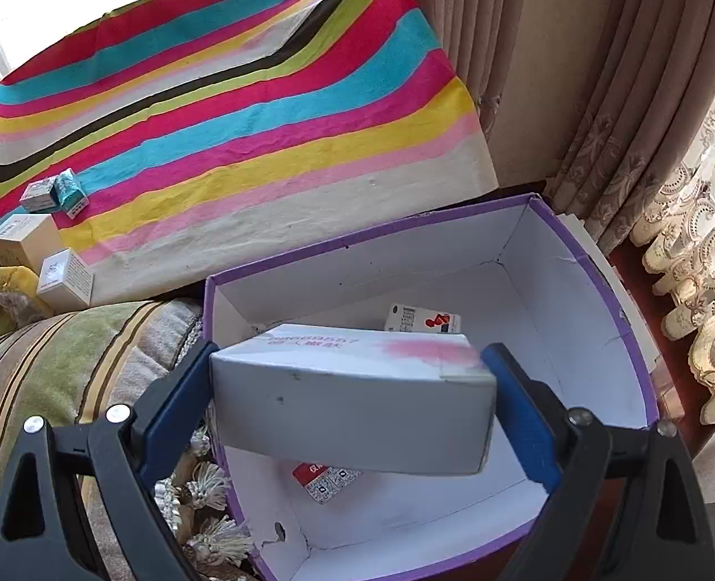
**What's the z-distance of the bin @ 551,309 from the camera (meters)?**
The camera depth at the bin @ 551,309 is 0.305 meters.

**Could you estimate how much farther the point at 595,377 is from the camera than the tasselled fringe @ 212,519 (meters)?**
The point at 595,377 sits deeper in the scene than the tasselled fringe @ 212,519, by 0.102 meters.

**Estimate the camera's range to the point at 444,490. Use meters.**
From where the picture was taken, the point at 444,490 is about 0.268 meters away.

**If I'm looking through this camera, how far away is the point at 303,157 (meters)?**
From the lens, the point at 303,157 is about 0.313 meters away.

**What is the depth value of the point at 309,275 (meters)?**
By my estimate, the point at 309,275 is 0.283 meters from the camera.

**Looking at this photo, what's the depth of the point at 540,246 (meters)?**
From the viewpoint of this photo, the point at 540,246 is 0.292 meters away.

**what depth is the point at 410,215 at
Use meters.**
In camera coordinates, the point at 410,215 has a depth of 0.276 meters.

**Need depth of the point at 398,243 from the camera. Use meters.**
The point at 398,243 sits 0.285 meters from the camera.

